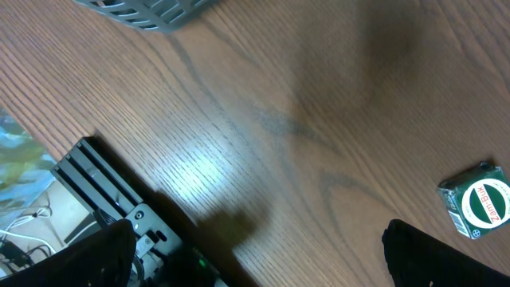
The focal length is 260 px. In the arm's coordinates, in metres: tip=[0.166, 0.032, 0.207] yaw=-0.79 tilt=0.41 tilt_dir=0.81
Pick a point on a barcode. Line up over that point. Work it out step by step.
Barcode: at (456, 218)
Spot straight below the gripper: (259, 162)
Error right in the image ≈ 0.229 m
Error up in the image ≈ -0.061 m
Image right, in the arm's axes = (cos(yaw), sin(yaw)) = (cos(-0.79), sin(-0.79)) = (0.704, -0.710)
Image up, in the arm's axes = (-sin(yaw), cos(yaw)) = (0.710, 0.704)
Move = error right · image right + error up · image up = 0.229 · (0.704, -0.710) + (-0.061) · (0.710, 0.704) = (0.118, -0.206) m
New position = tip + move = (0.166, 0.032) + (0.118, -0.206) = (0.284, -0.174) m
Length of the move = √(0.118² + (-0.206)²) = 0.237 m
Lined up before moving (within 0.02 m)? 0.237 ≥ 0.02, so no
